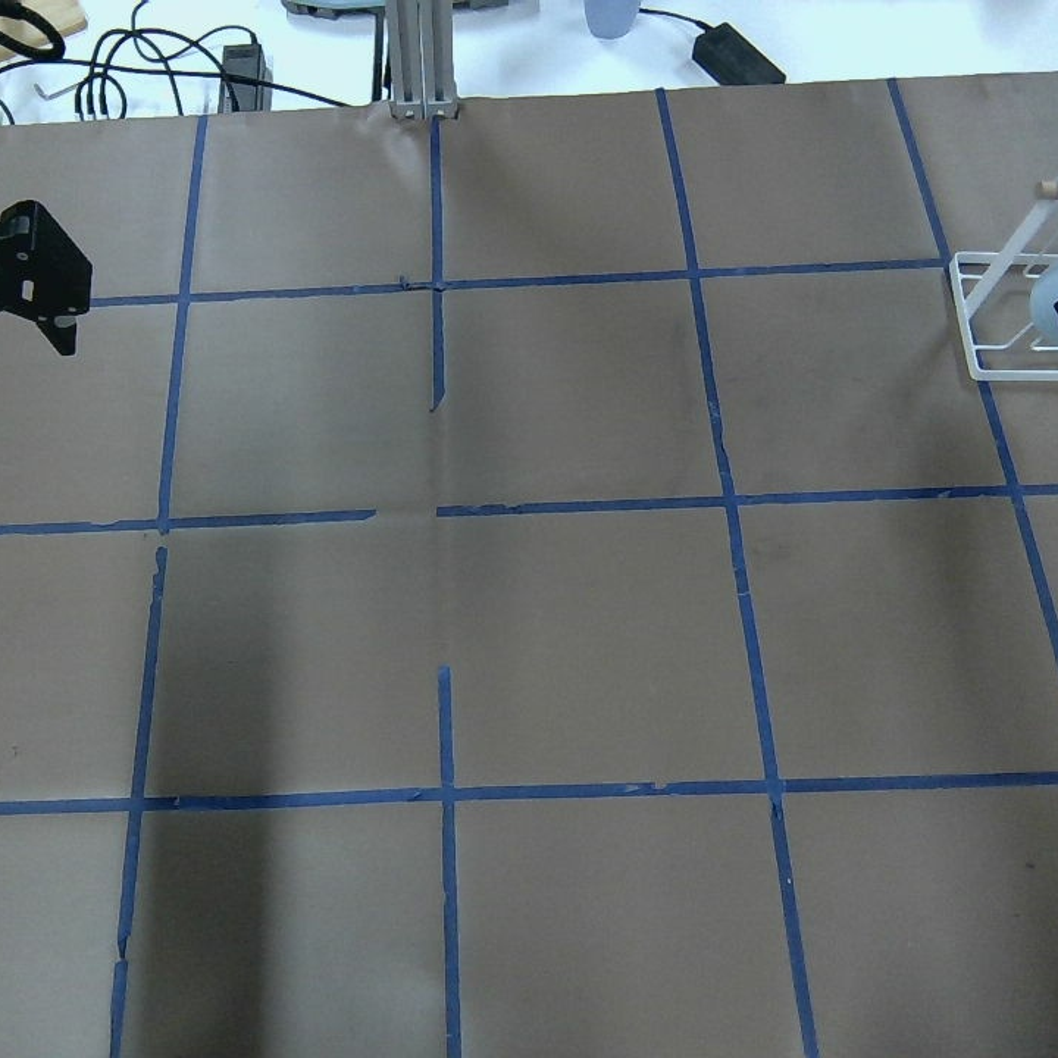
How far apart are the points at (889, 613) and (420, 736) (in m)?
0.391
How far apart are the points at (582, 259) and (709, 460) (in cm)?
24.0
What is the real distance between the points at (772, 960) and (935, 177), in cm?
74.4
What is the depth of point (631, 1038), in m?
0.710
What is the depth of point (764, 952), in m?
0.728
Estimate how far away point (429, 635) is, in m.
0.838
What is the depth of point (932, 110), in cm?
103.8
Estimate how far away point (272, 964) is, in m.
0.742
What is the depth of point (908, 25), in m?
1.196
